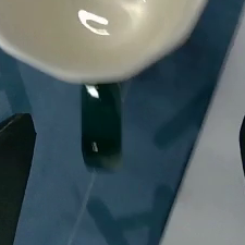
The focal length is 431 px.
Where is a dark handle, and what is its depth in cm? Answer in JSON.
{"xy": [100, 123], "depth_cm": 15.5}
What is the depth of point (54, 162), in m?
0.249
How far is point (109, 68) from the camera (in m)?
0.144
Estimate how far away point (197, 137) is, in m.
0.252
